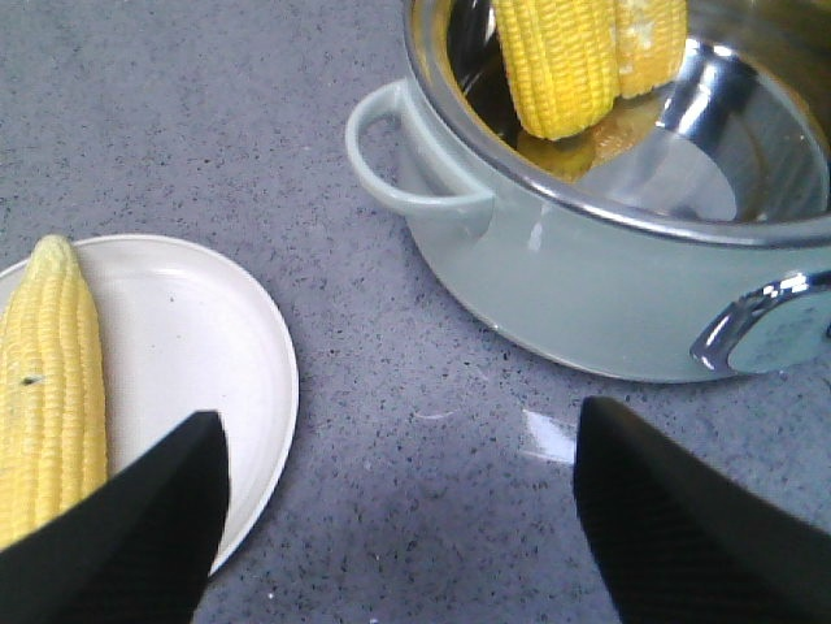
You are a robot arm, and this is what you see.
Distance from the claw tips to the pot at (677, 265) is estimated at 0.142 m.
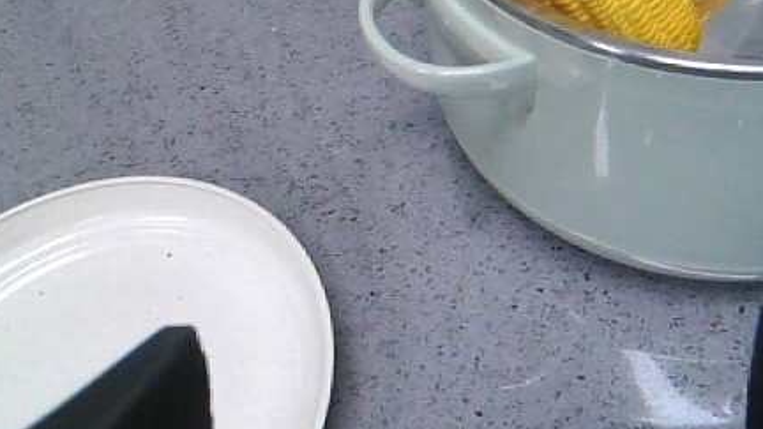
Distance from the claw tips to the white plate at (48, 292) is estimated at 0.315 m.
